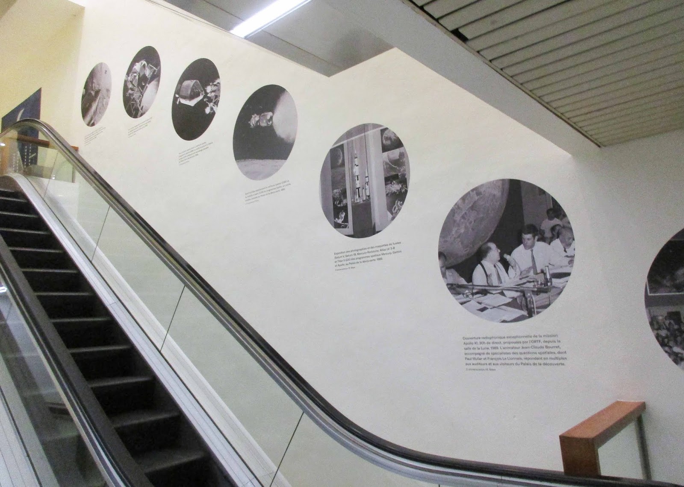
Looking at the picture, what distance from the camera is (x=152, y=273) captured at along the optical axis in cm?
446

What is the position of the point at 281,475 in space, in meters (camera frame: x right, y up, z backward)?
(-0.38, -1.46, -3.24)

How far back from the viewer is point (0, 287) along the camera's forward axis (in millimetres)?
3676

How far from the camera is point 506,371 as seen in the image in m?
3.48

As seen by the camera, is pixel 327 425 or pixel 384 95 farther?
pixel 384 95

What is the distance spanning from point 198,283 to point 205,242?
206cm

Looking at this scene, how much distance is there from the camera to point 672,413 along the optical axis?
9.35ft

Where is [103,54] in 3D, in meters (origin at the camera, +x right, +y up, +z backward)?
(-3.86, 3.06, -8.33)

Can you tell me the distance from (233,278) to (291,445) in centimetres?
256

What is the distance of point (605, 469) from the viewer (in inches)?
87.7

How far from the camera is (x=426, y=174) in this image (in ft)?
13.3

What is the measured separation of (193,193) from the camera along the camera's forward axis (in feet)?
20.0

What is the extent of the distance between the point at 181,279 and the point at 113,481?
1866mm

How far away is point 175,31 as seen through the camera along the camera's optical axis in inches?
269

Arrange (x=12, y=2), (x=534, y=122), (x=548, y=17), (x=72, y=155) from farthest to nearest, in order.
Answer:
(x=12, y=2), (x=72, y=155), (x=534, y=122), (x=548, y=17)

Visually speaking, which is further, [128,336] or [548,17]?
[128,336]

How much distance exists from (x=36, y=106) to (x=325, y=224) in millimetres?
8394

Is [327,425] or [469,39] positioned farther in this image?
[327,425]

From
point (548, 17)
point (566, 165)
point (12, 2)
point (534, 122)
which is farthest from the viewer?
point (12, 2)

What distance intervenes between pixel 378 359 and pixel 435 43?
8.94 ft

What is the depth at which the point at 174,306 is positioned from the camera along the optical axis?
4176 mm

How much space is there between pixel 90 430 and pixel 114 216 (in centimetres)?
281

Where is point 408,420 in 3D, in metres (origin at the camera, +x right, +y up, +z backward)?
(0.51, -1.35, -3.93)
